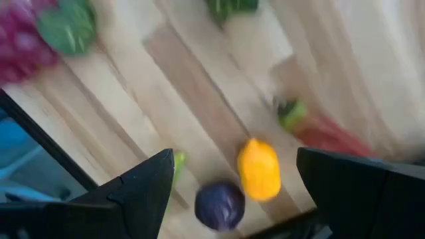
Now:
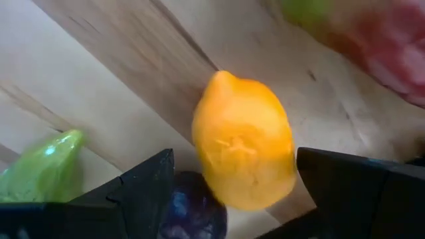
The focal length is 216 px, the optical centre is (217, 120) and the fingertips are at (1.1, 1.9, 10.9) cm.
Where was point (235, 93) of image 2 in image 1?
[257, 149]
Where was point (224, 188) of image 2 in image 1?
[249, 187]
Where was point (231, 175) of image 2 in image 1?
[253, 182]
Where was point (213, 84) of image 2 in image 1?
[248, 142]
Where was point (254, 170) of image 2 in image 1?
[262, 180]
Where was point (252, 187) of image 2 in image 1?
[260, 188]
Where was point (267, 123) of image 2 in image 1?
[269, 162]
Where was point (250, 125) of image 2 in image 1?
[262, 161]
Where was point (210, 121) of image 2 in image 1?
[247, 160]
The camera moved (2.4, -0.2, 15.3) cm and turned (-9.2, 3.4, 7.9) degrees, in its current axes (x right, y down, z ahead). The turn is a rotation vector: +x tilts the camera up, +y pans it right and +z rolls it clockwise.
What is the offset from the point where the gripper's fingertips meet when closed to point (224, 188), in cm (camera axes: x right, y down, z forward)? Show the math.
Match in image 1: (249, 187)
Lens distortion: small
Corrected for the turn = (249, 187) rotated by (9.2, -3.4, -7.9) degrees = (241, 146)
Shift in y = 146 - 188 = -42 px
Pixels from centre = 146 - 120 = 26 px
Depth = (focal length * move down - pixels from centre * move ahead) / shift = (216 * (-0.2) - 26 * 15.3) / (-42) = (-43.2 - 397.8) / (-42) = -441 / (-42) = 10.5 cm
Right of the camera = (x - centre x) * depth / focal length = (224 - 217) * 10.5 / 216 = 0.3 cm
Down from the camera = (y - centre y) * depth / focal length = (188 - 120) * 10.5 / 216 = 3.3 cm
From the fingertips = (right, down, depth) - fingertips = (0.3, 3.3, 10.5) - (1.1, 1.9, 10.9) = (-0.8, 1.4, -0.4) cm
Would the fingertips close on that exact spot? maybe
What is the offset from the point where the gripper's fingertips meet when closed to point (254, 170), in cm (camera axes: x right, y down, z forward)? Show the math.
Match in image 1: (262, 180)
Lens distortion: small
Corrected for the turn = (262, 180) rotated by (9.2, -3.4, -7.9) degrees = (253, 138)
Shift in y = 138 - 170 = -32 px
Pixels from centre = 138 - 120 = 18 px
Depth = (focal length * move down - pixels from centre * move ahead) / shift = (216 * (-0.2) - 18 * 15.3) / (-32) = (-43.2 - 275.4) / (-32) = -318.6 / (-32) = 10.0 cm
Right of the camera = (x - centre x) * depth / focal length = (254 - 217) * 10.0 / 216 = 1.7 cm
Down from the camera = (y - centre y) * depth / focal length = (170 - 120) * 10.0 / 216 = 2.3 cm
From the fingertips = (right, down, depth) - fingertips = (1.7, 2.3, 10.0) - (1.1, 1.9, 10.9) = (0.6, 0.4, -0.9) cm
Would the fingertips close on that exact spot? yes
